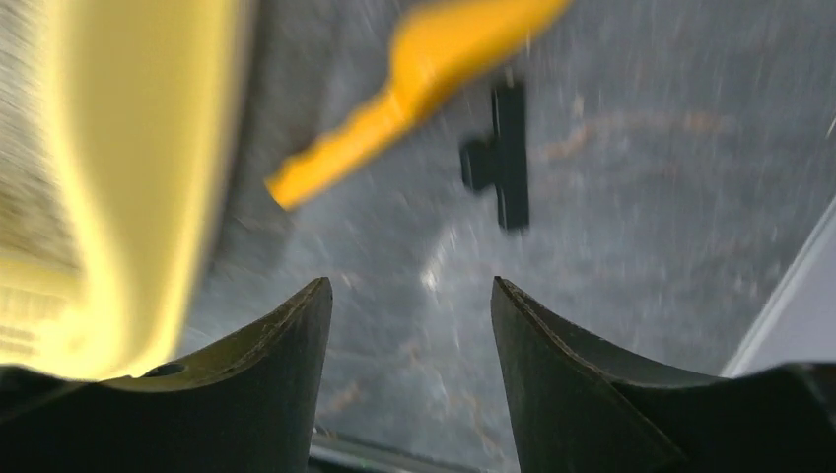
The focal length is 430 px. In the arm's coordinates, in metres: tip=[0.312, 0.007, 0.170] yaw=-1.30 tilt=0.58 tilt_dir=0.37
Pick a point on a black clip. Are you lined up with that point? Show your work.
Black clip: pixel (495, 157)
Spot straight below the gripper: (427, 193)
Gap right in the picture: about 0.046 m
Gap up in the picture: about 0.028 m
Picture right, in the arm's axes = (cos(yaw), sin(yaw)) = (cos(-1.30), sin(-1.30)) = (0.267, -0.964)
Picture up, in the arm's axes = (-sin(yaw), cos(yaw)) = (0.964, 0.267)
Move = gap right * picture right + gap up * picture up = 0.046 * (0.267, -0.964) + 0.028 * (0.964, 0.267) = (0.039, -0.037) m
New position = tip + move = (0.312, 0.007) + (0.039, -0.037) = (0.351, -0.030) m
Length of the move = sqrt(0.039^2 + (-0.037)^2) = 0.054 m
Lined up (within 0.02 m)? 0.054 >= 0.02, so no
